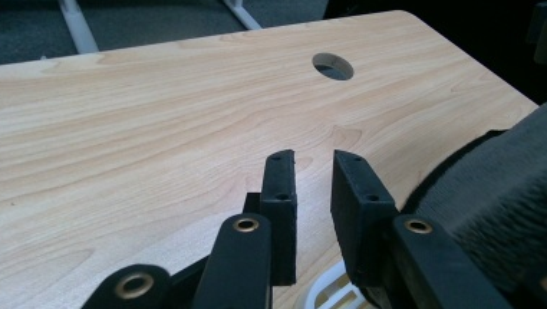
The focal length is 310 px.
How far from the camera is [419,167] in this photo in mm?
281

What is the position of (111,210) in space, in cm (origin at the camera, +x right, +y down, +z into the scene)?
(-9.9, 3.4, 19.3)

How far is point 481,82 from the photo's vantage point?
1.352ft

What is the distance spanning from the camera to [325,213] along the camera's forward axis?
0.23 meters

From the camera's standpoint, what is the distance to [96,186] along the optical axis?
0.659 ft

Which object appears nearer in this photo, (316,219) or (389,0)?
(316,219)

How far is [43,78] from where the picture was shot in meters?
0.25

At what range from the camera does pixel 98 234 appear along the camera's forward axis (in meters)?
0.18

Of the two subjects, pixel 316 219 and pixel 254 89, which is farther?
pixel 254 89

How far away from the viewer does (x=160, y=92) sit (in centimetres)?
26.5

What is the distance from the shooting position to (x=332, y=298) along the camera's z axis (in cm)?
17.5

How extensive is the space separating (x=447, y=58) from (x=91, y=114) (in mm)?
443

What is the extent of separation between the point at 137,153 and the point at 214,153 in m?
0.05

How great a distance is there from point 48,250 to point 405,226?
188mm

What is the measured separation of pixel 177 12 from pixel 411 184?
4.971 ft

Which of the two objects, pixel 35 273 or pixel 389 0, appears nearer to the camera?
pixel 35 273

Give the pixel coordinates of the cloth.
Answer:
(524,203)

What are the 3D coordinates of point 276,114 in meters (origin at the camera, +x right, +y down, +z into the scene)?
(0.003, -0.036, 0.281)
